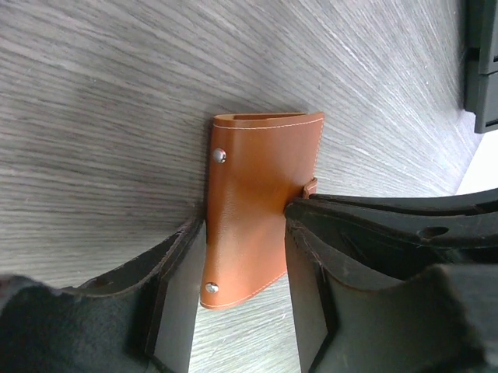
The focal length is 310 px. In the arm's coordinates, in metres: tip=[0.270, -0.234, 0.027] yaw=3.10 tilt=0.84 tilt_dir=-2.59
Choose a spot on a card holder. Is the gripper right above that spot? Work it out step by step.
Card holder: pixel (261, 194)
Spot straight below the gripper: (238, 222)
Error right in the picture ≈ 0.015 m
Error up in the picture ≈ 0.012 m
Picture right, in the arm's axes = (cos(yaw), sin(yaw)) = (cos(3.10), sin(3.10)) = (-0.999, 0.042)
Picture up, in the arm's axes = (-sin(yaw), cos(yaw)) = (-0.042, -0.999)
Move = error right · picture right + error up · picture up = 0.015 · (-0.999, 0.042) + 0.012 · (-0.042, -0.999) = (-0.015, -0.011) m
New position = tip + move = (0.270, -0.234) + (-0.015, -0.011) = (0.255, -0.245) m
Distance to move = √((-0.015)² + (-0.011)²) = 0.019 m
Lined up (within 0.02 m)? 0.019 < 0.02, so yes
